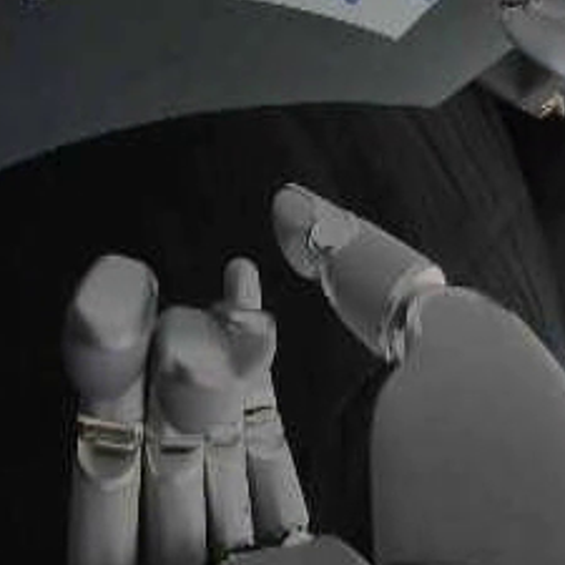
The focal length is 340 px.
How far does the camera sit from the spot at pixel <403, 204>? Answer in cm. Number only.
136.1

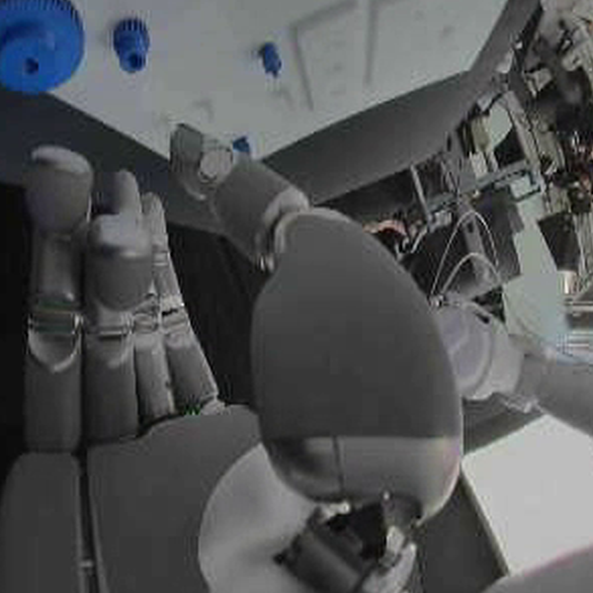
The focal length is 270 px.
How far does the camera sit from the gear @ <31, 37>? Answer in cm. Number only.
5.8

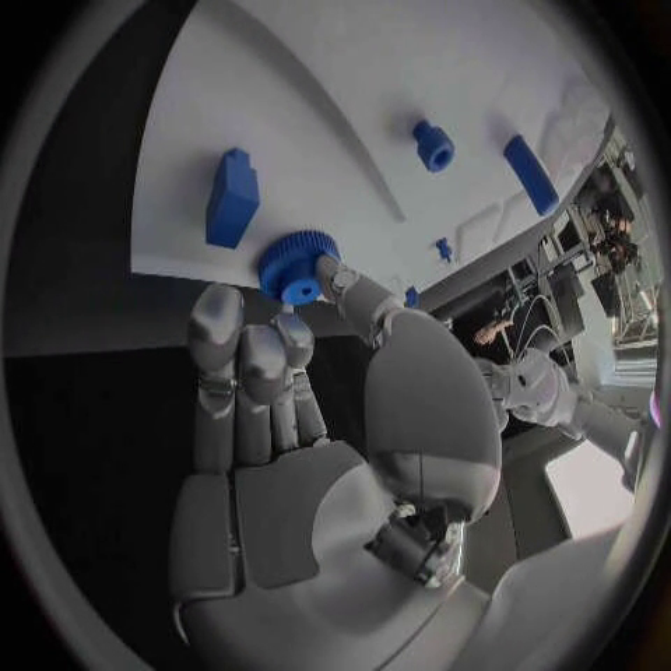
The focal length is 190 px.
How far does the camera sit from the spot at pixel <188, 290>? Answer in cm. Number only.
11.4

